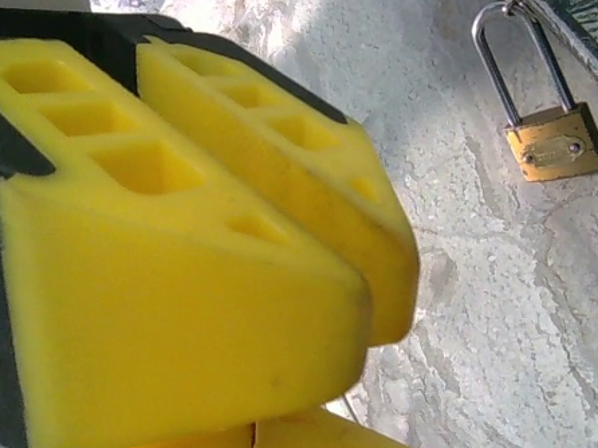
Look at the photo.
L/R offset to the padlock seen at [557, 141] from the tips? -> 11.8 centimetres right
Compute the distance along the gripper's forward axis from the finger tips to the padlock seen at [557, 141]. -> roughly 12.4 centimetres
